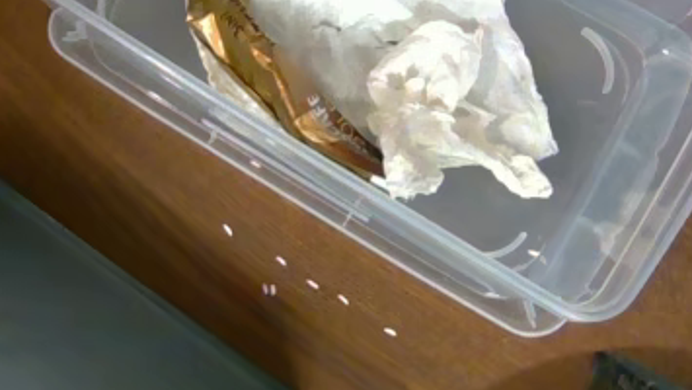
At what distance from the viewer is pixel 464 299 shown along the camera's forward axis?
1.102 feet

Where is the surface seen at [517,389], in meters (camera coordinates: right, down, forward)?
(0.085, 0.097, 0.331)

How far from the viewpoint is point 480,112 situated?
0.34 m

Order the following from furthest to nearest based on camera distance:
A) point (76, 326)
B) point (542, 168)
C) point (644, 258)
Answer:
point (542, 168)
point (76, 326)
point (644, 258)

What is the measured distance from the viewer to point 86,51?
1.144ft

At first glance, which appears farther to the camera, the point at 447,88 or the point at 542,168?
the point at 542,168

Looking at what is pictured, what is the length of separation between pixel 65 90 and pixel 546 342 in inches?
11.63

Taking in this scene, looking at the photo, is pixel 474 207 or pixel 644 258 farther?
pixel 474 207

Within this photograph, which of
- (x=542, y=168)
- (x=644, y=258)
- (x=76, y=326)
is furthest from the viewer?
(x=542, y=168)

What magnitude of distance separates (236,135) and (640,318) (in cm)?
22.9

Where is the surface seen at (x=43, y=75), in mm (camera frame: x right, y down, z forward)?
(-176, -70, 350)

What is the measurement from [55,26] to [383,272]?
23.4cm

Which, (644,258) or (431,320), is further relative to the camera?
(431,320)

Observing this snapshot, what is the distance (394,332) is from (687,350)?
0.482ft

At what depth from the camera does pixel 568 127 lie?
0.35 meters

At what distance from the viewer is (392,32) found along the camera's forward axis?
0.35 metres

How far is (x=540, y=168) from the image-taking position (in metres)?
0.35

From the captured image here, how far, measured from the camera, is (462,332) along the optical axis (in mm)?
335

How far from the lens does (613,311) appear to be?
23.6 cm

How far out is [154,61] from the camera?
0.837ft

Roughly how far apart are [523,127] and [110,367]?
0.25 m

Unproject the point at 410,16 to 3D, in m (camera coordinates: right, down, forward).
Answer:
(0.034, -0.098, 0.347)

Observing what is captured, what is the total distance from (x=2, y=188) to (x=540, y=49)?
309mm
